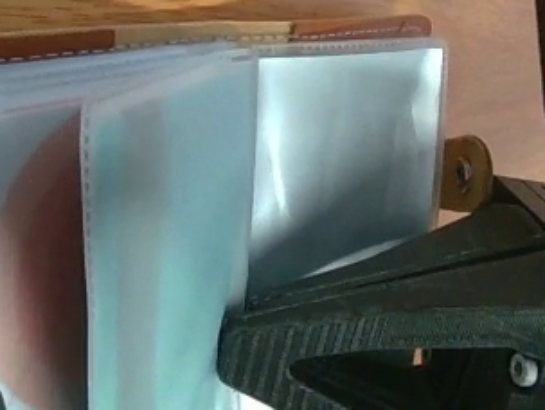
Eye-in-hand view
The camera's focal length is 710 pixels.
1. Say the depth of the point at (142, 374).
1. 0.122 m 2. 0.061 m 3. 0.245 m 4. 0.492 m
1. 0.122 m
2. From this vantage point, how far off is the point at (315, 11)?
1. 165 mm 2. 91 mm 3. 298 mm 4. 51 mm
1. 165 mm
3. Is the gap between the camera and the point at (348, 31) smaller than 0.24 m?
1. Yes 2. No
1. Yes
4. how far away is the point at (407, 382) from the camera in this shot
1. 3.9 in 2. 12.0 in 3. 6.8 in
3. 6.8 in
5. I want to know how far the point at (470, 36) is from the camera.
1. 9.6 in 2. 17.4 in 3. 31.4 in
1. 9.6 in
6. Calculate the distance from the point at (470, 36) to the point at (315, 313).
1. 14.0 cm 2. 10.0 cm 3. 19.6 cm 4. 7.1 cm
1. 14.0 cm
